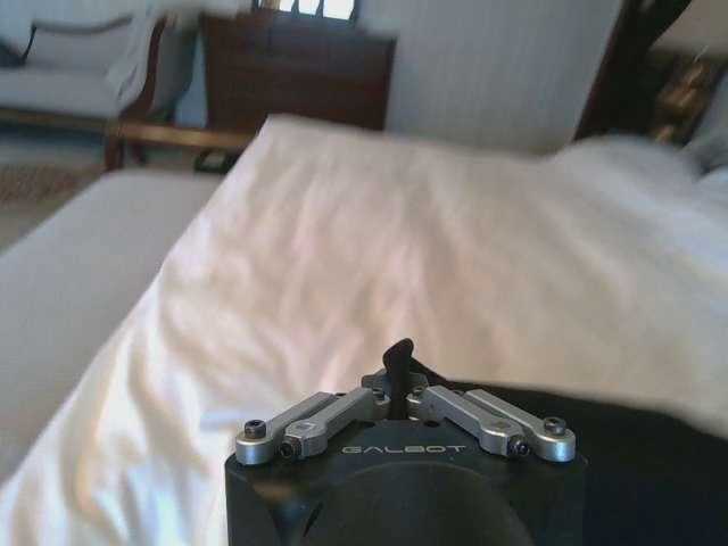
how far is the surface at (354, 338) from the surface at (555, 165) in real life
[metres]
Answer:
1.260
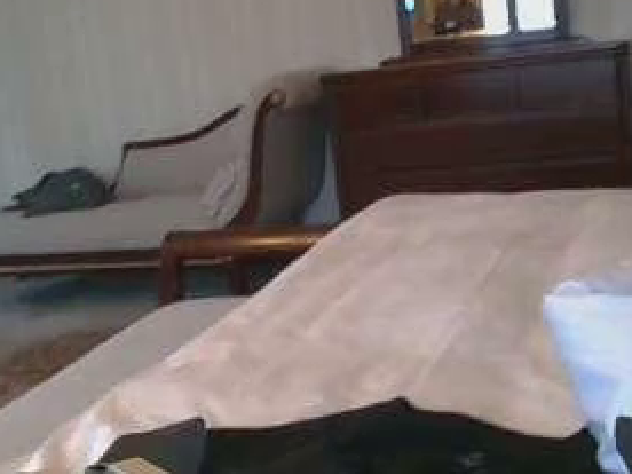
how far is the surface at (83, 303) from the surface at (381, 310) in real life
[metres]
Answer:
2.773
